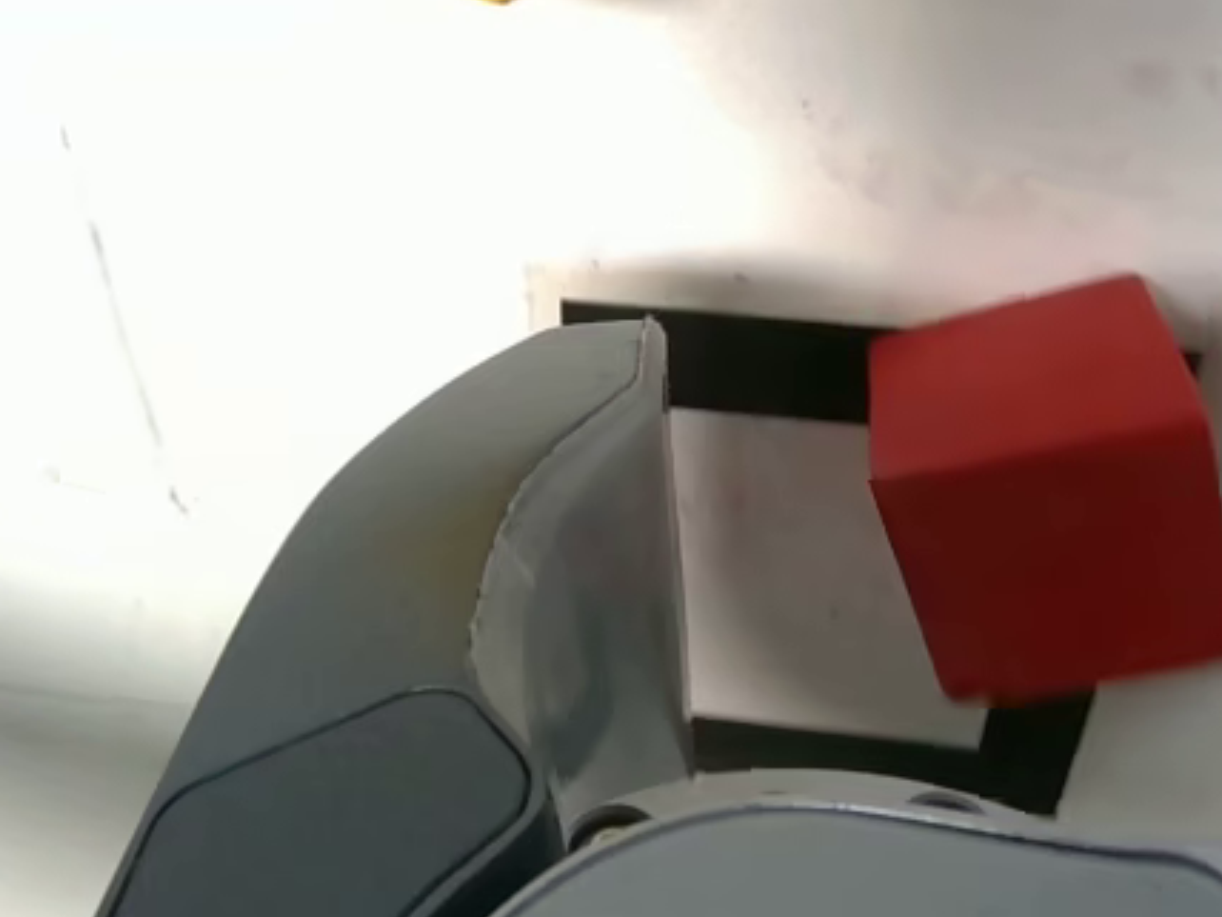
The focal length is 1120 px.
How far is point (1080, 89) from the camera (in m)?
0.148
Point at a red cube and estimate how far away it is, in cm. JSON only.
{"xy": [1043, 464], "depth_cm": 13.3}
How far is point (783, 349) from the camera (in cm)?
17.6
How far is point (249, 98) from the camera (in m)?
0.167
